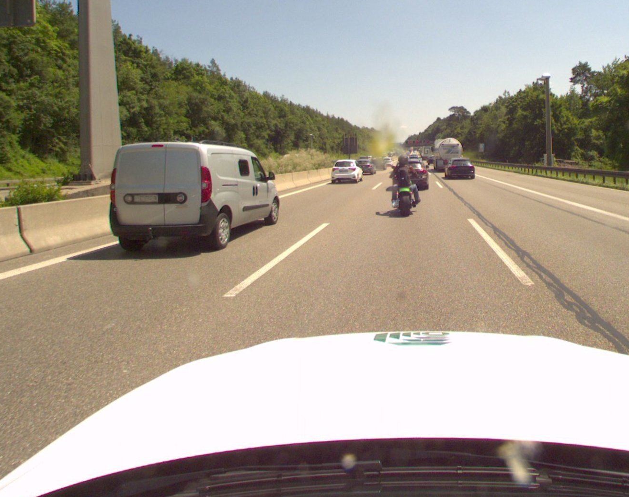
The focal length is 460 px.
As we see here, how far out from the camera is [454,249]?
295 inches

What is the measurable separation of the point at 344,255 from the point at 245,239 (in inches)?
105

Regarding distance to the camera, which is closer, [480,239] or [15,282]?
[15,282]

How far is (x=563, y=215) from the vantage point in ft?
35.5

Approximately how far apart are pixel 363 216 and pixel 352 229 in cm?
225

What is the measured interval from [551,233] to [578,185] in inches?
593

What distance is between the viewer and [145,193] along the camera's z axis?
7.90m

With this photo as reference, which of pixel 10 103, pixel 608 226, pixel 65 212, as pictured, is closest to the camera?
pixel 608 226

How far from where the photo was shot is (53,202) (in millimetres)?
9774

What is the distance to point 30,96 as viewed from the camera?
44296 mm

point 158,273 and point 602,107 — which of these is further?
point 602,107

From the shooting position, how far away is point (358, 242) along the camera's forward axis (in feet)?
28.3

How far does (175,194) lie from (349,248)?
287cm

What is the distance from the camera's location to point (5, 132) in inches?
1675

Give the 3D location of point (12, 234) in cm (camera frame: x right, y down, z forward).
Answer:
(-488, -35, 900)

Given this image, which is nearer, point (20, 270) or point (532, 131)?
point (20, 270)

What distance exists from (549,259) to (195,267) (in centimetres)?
522

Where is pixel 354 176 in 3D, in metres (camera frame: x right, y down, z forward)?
(2.55, -4.36, 28.32)

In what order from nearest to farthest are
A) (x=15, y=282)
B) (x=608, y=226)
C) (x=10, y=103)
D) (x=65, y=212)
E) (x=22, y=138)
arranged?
1. (x=15, y=282)
2. (x=608, y=226)
3. (x=65, y=212)
4. (x=10, y=103)
5. (x=22, y=138)

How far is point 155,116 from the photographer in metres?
62.9

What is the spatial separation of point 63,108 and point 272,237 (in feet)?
144

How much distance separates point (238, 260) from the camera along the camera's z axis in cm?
755

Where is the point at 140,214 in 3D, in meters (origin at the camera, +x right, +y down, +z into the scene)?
(-2.61, -0.59, 7.95)
